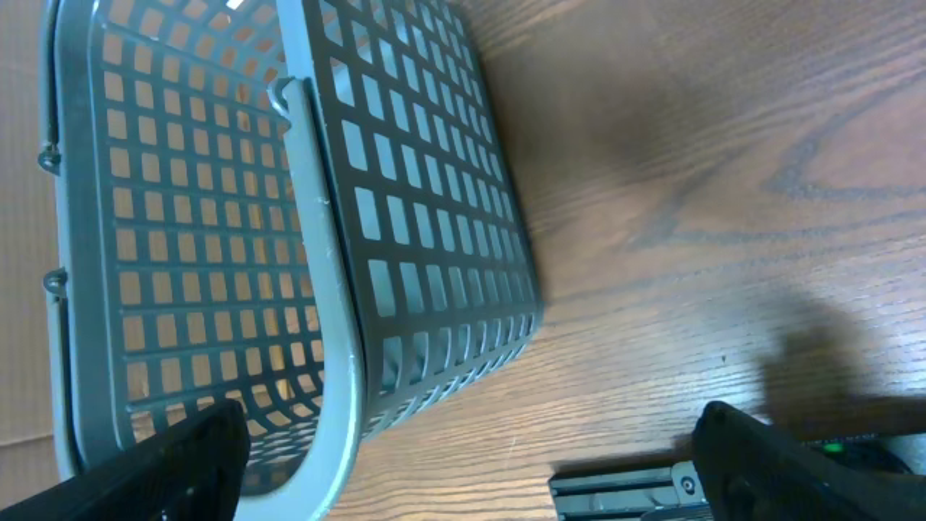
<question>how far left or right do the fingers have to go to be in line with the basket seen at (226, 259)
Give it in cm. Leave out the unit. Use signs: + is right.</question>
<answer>-18.3</answer>
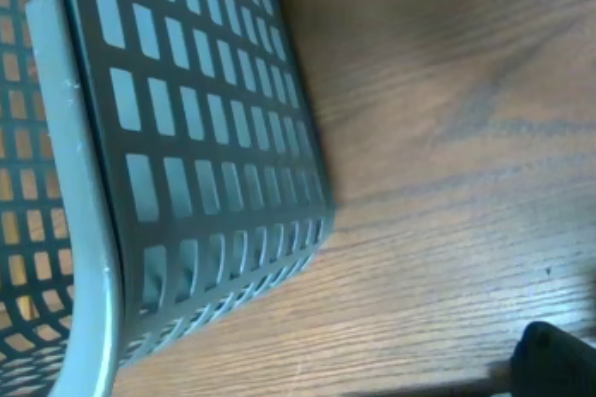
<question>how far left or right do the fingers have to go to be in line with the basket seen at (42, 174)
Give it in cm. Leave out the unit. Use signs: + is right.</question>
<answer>-15.5</answer>
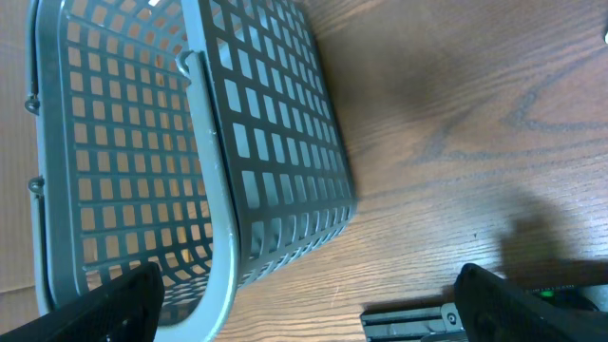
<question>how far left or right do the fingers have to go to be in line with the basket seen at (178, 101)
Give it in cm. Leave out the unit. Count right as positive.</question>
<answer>-18.7</answer>
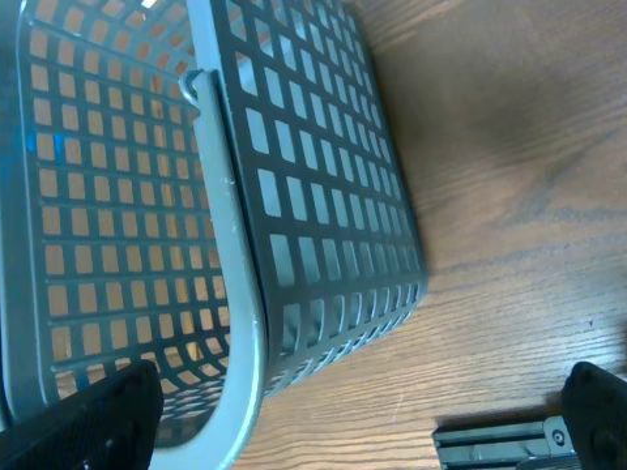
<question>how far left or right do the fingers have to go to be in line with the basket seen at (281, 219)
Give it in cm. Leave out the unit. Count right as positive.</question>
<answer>-3.6</answer>
